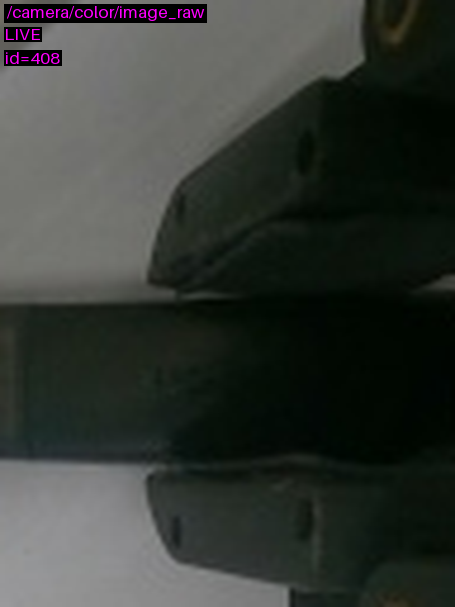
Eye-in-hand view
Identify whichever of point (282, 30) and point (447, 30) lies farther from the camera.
point (282, 30)
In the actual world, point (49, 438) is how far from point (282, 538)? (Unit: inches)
roughly 1.0 inches
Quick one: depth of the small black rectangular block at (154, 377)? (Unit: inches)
roughly 3.5 inches
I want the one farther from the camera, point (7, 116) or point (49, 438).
point (7, 116)
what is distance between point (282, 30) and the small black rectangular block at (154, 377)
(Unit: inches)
roughly 1.9 inches
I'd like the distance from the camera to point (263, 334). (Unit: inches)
roughly 3.5 inches
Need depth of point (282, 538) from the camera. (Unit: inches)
roughly 3.0 inches
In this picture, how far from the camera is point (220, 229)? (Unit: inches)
roughly 3.3 inches
